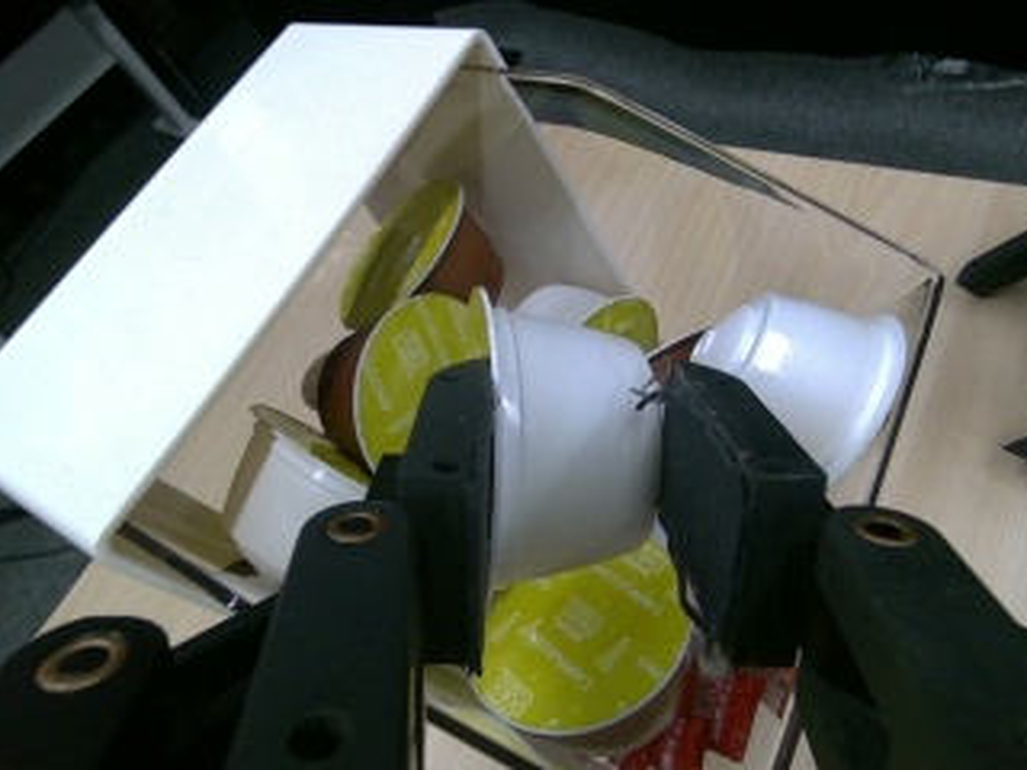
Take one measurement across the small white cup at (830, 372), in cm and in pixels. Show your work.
Physical span: about 3.8 cm
Edge pixels: (751, 301), (882, 419)
Span in pixels = sqrt((882 - 751)^2 + (419 - 301)^2) = 176 px
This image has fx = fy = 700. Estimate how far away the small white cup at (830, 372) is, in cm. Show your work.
Depth = focal length * physical span / span in pixels = 700 * 3.8 / 176 = 15.1 cm
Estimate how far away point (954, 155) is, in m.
1.167
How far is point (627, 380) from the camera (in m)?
0.111
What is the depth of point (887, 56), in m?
1.274
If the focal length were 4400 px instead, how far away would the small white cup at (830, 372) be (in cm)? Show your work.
Depth = focal length * physical span / span in pixels = 4400 * 3.8 / 176 = 95.0 cm
